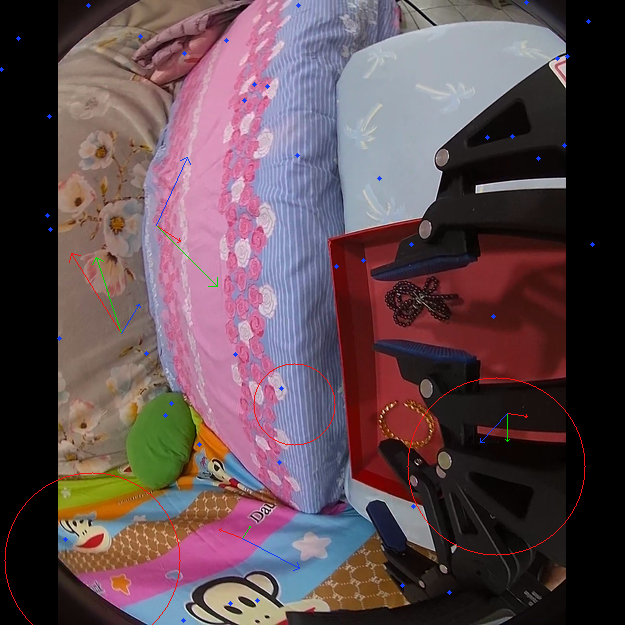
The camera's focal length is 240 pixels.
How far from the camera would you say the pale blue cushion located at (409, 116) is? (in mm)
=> 147 mm
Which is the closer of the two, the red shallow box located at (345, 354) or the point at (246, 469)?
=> the red shallow box located at (345, 354)
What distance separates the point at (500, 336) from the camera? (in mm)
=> 143 mm
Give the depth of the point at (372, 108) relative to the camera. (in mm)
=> 167 mm
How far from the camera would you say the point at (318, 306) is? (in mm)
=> 252 mm
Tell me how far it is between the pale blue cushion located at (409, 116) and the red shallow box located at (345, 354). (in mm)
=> 215 mm
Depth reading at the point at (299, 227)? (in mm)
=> 229 mm
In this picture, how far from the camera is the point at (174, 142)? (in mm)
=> 501 mm
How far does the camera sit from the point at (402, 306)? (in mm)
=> 190 mm
